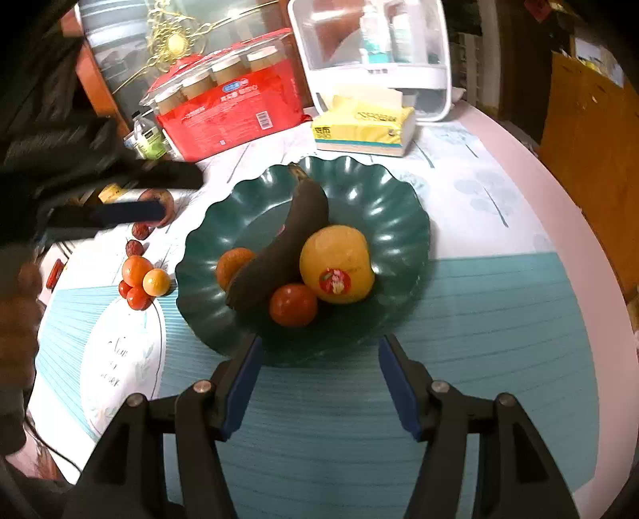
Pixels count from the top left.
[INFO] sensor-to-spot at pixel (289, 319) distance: 15.7 cm.
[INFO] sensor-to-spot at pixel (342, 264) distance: 14.9 cm.
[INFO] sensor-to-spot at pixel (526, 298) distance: 14.7 cm.
